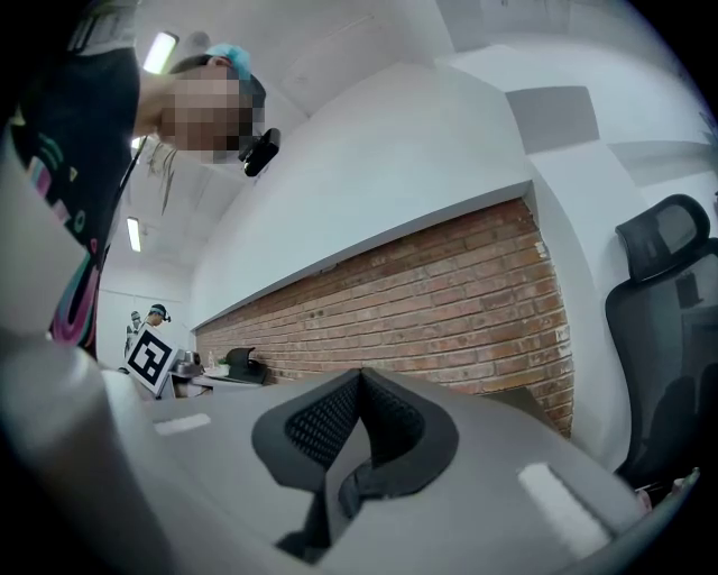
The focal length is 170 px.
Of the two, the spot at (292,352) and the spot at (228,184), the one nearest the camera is the spot at (292,352).
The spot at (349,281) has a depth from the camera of 849 mm.
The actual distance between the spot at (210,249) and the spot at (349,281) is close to 3134 mm.
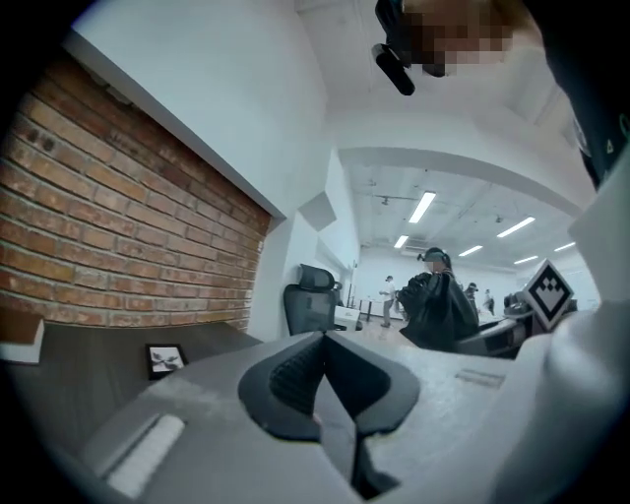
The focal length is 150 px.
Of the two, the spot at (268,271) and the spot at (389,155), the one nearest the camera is the spot at (268,271).
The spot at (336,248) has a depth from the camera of 2139 mm.
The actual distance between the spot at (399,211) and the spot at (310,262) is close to 3404 mm.
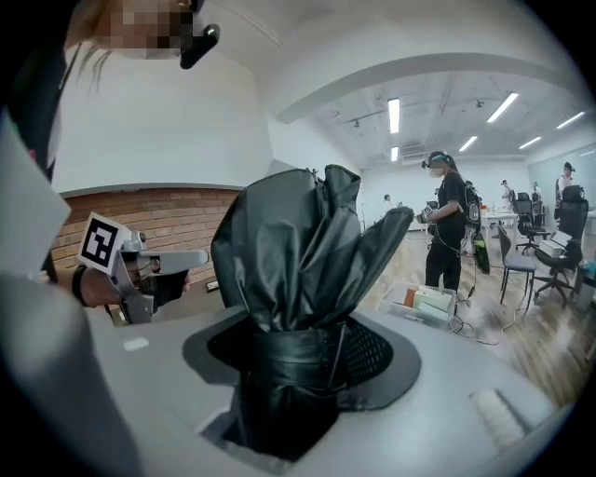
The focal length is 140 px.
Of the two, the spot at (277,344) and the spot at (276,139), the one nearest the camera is the spot at (277,344).
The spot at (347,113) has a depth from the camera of 2296 mm.
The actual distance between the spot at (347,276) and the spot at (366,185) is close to 5281 mm.
